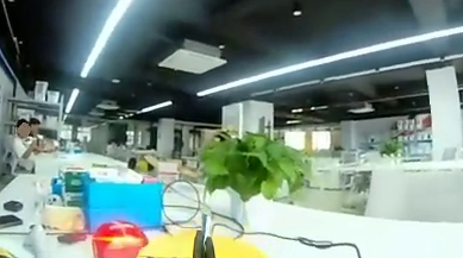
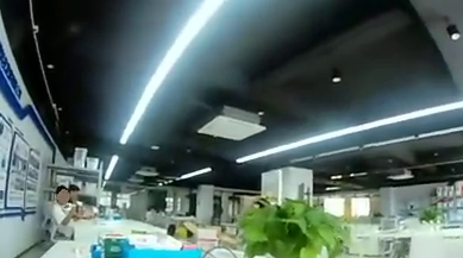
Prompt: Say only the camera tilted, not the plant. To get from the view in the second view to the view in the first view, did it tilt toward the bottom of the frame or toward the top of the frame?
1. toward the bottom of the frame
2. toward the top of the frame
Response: 1

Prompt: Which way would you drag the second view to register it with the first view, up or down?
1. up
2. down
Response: 1

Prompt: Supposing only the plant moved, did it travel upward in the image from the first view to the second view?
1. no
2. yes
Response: 1

